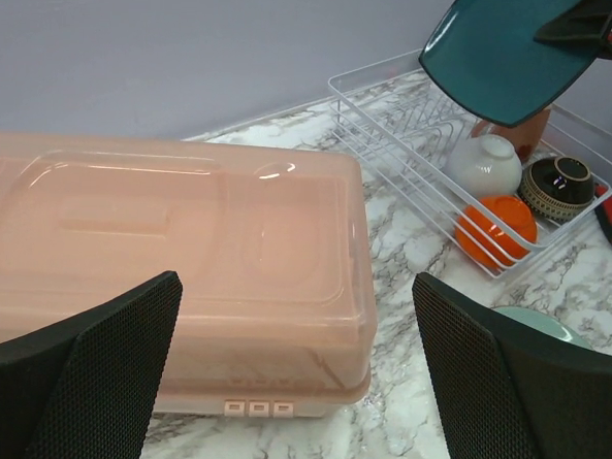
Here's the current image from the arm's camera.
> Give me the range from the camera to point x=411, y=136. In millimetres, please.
Close to 753 mm.
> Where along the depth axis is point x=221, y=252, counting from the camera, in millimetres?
About 305 mm.
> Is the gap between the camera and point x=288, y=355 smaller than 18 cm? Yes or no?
no
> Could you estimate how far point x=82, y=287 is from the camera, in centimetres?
It's about 27.9 cm away.
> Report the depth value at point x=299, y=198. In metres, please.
It's 0.343 m away.
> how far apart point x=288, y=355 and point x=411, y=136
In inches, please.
Straight line: 22.7 in.
